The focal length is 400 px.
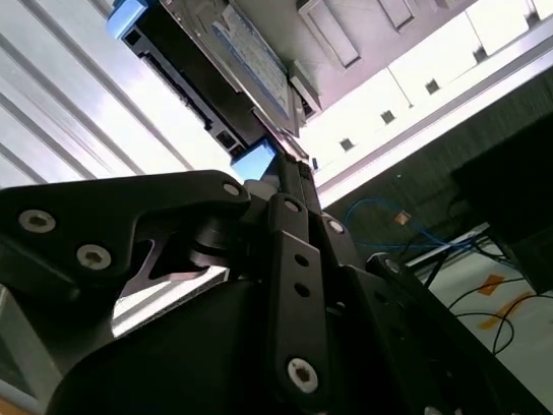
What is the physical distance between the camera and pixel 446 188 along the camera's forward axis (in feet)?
4.308

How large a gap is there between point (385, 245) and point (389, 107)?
3.843 ft

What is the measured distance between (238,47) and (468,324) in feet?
5.057

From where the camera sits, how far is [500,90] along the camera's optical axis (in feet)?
1.055

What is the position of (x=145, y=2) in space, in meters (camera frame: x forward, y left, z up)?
(0.141, 0.047, 0.074)

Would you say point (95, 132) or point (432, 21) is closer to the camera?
point (432, 21)

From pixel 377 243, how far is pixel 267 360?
4.661 feet

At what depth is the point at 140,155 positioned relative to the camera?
34.7cm

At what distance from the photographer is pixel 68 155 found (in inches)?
13.57

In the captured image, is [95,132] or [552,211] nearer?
[95,132]

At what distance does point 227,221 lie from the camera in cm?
11.1

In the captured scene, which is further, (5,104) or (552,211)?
(552,211)

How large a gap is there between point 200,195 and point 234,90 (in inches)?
2.94

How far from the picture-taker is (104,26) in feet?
0.951

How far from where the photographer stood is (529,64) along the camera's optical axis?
0.311 m

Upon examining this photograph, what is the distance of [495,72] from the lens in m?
0.315

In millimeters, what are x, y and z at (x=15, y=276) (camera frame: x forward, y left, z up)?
(70, 47, -12)
